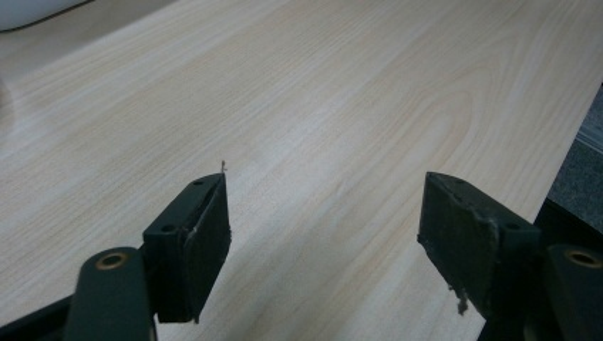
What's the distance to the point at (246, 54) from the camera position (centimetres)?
The depth is 17.9 cm.
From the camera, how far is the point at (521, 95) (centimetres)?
Approximately 18.8 cm.
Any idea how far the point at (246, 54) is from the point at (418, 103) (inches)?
Roughly 4.1 in.
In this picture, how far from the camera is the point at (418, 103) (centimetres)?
It's about 17.6 cm away.
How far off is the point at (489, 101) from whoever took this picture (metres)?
Close to 0.183 m.
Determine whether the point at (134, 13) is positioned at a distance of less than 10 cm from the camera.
no
